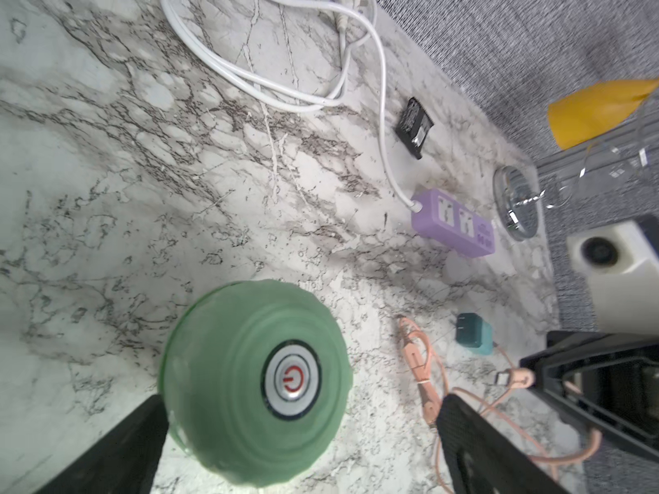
Question: Which of the teal cube charger or the purple power strip leaves more empty space between itself and the bottom of the image?
Answer: the purple power strip

Question: To approach the purple power strip from its side facing toward the gripper, should you come in from the right or left, in the camera's view?
Answer: left

Question: If the photo were read like a map with north at the top, which of the purple power strip or the teal cube charger would be further north?
Answer: the purple power strip

